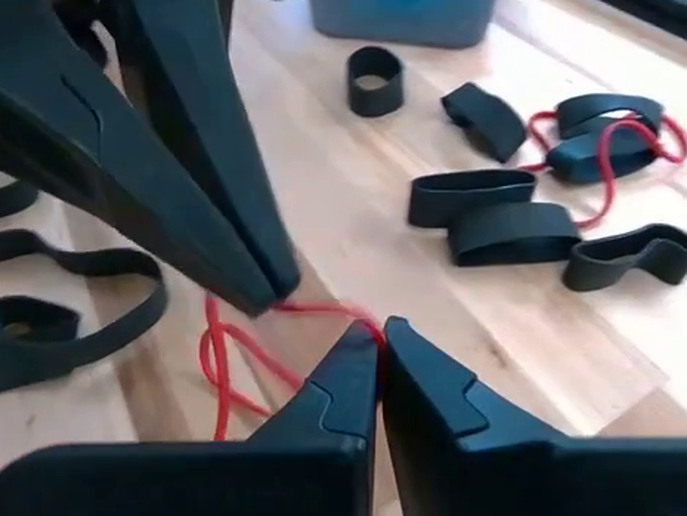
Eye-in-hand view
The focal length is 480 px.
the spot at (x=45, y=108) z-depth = 7.4 centimetres.
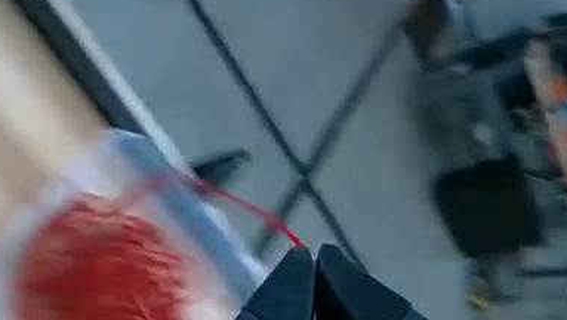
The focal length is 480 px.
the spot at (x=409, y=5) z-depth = 385.2 centimetres.
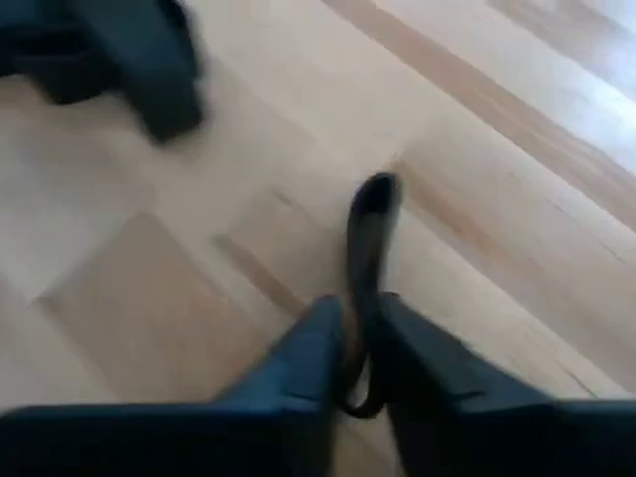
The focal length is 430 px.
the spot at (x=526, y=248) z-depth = 12.7 centimetres.
